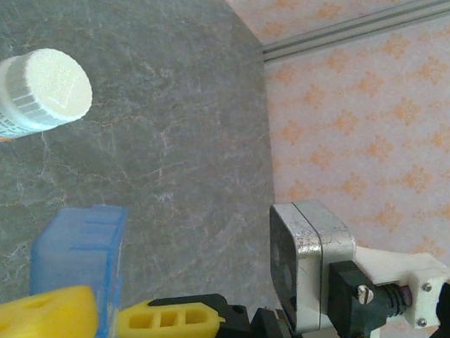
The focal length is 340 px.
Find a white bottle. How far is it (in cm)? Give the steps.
Position in the image: (44, 92)
Edge pixels: (28, 53), (47, 129)
Apparent span = √((47 - 28)² + (129 - 53)²) = 78 px
Actual span ≈ 4.3 cm
Distance from the camera = focal length · actual span / apparent span = 340 · 4.3 / 78 = 18.7 cm
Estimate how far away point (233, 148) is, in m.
0.565
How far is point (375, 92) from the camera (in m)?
0.707
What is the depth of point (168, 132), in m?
0.409
